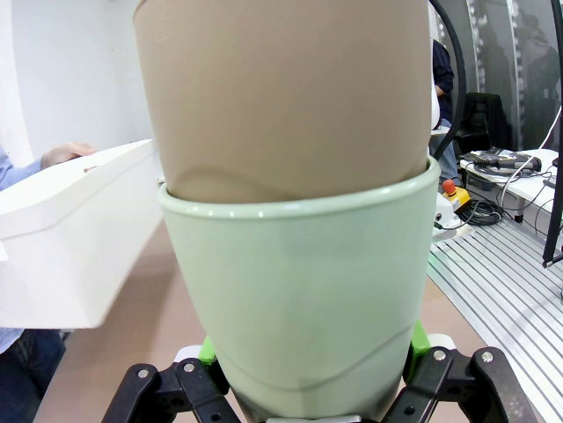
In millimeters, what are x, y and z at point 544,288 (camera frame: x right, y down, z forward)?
(576, 156, 520)

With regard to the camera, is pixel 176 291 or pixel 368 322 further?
pixel 176 291

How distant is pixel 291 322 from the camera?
0.070 metres

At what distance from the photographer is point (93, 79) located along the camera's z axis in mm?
2247

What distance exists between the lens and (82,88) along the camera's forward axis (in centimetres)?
206.4

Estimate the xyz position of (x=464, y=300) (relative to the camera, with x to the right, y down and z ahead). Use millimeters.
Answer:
(374, 173, 574)

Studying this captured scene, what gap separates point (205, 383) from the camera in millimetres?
87

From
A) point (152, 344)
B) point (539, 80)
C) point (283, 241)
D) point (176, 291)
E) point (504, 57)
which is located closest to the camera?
point (283, 241)

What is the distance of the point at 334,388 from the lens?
0.080 m

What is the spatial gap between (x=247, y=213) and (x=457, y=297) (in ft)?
2.195

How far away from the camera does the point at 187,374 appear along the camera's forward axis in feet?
0.297

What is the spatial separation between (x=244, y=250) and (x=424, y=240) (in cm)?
4.3

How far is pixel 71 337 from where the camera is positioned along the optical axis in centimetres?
43.6

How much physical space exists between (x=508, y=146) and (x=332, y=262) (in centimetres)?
333.3

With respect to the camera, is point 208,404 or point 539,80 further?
point 539,80

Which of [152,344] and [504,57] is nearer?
[152,344]

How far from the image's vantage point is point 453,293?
1.970ft

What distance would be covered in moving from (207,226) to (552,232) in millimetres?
637

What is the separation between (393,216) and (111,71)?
11.057 feet

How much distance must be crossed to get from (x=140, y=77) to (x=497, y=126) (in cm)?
359.4

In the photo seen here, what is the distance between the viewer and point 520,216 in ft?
2.580

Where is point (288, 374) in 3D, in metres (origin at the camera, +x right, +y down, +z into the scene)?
(0.001, 0.042, 0.078)

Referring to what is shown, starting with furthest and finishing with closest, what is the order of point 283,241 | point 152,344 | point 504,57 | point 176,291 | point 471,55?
point 471,55 → point 504,57 → point 176,291 → point 152,344 → point 283,241
